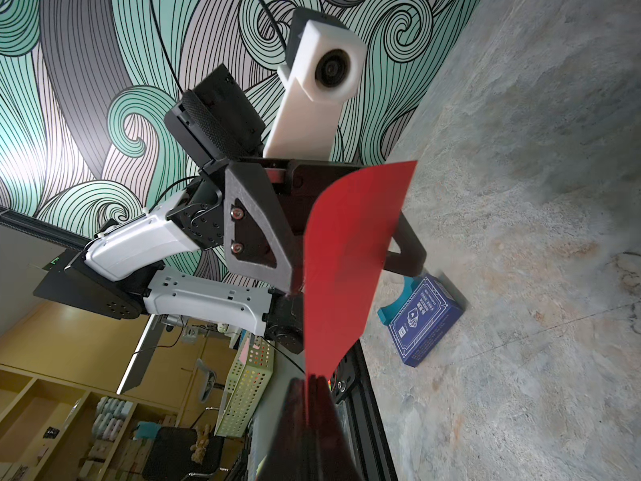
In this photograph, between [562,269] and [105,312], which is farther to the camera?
[105,312]

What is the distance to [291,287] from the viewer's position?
12.8 cm

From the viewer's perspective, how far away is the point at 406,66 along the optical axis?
608 millimetres

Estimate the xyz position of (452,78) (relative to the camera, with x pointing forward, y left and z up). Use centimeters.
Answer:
(48.9, -23.0, 26.6)

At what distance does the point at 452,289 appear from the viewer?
327mm

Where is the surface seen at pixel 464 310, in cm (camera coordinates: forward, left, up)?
(30.3, -15.4, -7.0)

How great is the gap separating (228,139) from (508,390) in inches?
12.38

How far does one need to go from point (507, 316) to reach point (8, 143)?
1.00 metres

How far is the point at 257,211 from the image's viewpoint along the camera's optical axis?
14.5 centimetres

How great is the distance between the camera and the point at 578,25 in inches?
11.95

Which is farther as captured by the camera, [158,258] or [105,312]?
[105,312]

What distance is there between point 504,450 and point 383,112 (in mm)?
606

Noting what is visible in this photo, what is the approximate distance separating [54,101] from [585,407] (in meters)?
0.94

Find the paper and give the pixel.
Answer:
[344, 258]

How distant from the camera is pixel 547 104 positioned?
303 mm

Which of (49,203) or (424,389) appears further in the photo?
(49,203)

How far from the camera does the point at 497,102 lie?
372 mm

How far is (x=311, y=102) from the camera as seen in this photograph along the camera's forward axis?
0.18 m
